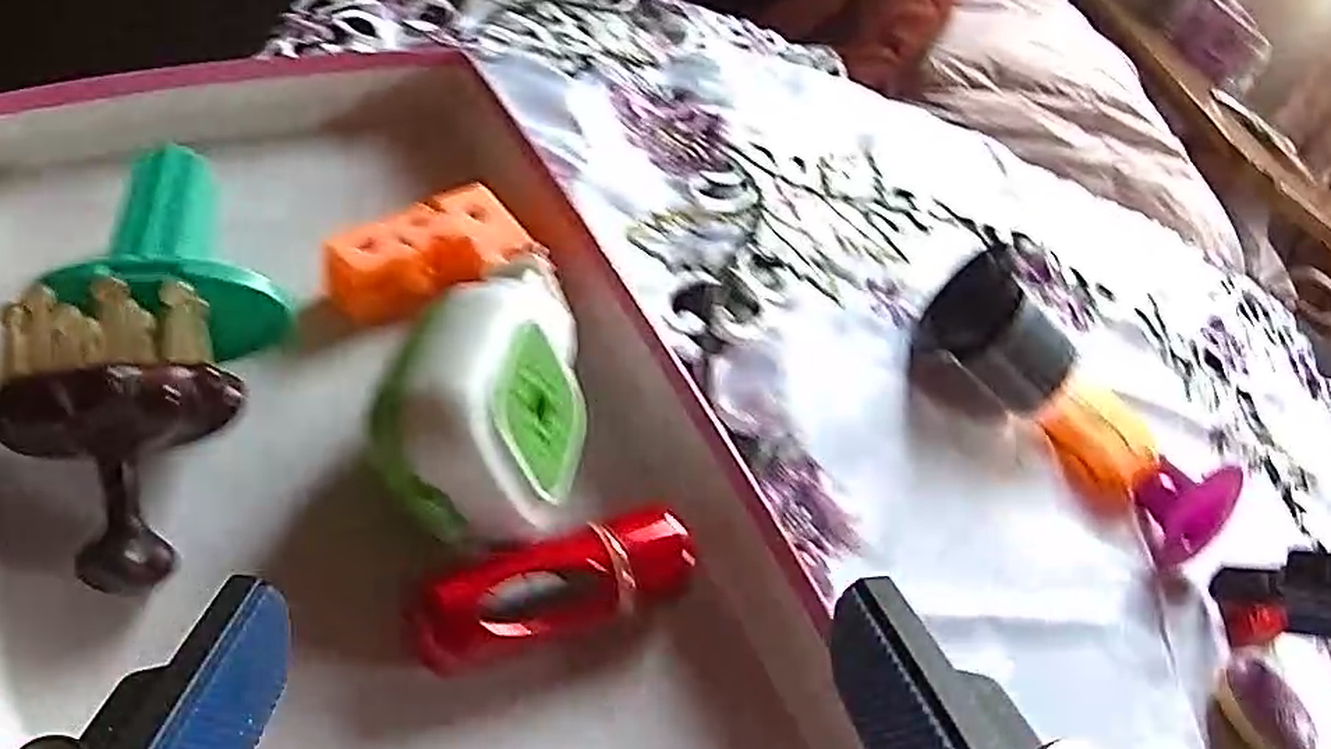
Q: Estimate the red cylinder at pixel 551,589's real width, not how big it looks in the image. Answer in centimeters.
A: 2.4 centimeters
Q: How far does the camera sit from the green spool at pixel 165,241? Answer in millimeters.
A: 209 millimeters
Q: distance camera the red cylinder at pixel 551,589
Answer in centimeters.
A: 19.2 centimeters
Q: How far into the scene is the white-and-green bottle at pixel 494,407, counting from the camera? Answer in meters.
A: 0.188 meters
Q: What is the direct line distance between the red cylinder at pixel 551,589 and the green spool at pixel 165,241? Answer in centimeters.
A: 13.3 centimeters
